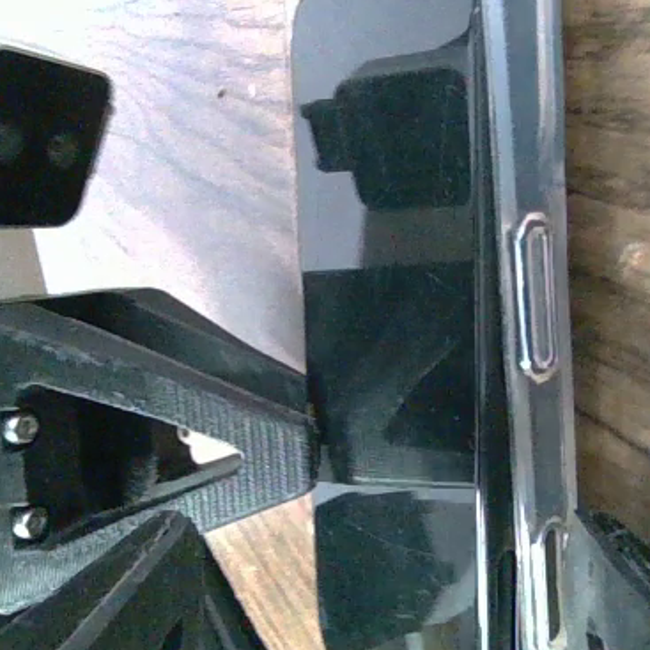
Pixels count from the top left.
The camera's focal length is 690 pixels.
Q: I need the approach-axis distance from the fingertips to the phone at (424,48). [centimeters]
A: Roughly 2.7cm.
Q: pointing at the phone at (424,48): required horizontal and vertical move
[centimeters]
A: 0.5cm to the right / 6.3cm up.
